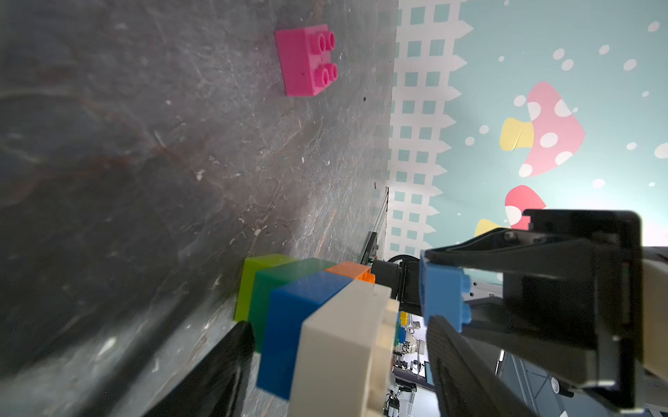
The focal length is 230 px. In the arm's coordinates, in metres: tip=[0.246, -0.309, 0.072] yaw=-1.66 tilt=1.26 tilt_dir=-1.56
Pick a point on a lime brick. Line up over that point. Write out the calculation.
Lime brick: pixel (249, 285)
Spot straight below the gripper: (256, 310)
Offset right in the image: about 0.013 m (measured in the arm's xy plane; from this camera angle, the point appears left of the landing spot)
Offset up in the image: about -0.001 m
Image right, in the arm's axes = (cos(yaw), sin(yaw)) = (cos(-1.66), sin(-1.66)) = (-0.089, -0.996)
Image up, in the arm's axes = (-sin(yaw), cos(yaw)) = (0.996, -0.089)
Move = offset right * image right + offset up * image up = 0.013 * (-0.089, -0.996) + (-0.001) * (0.996, -0.089) = (-0.002, -0.013) m
Goal = tip + move = (0.246, -0.309) + (-0.002, -0.013) = (0.244, -0.322) m
Distance to move = sqrt((-0.002)^2 + (-0.013)^2) = 0.013 m
Lined up to begin with (within 0.02 m)? 0.013 < 0.02, so yes
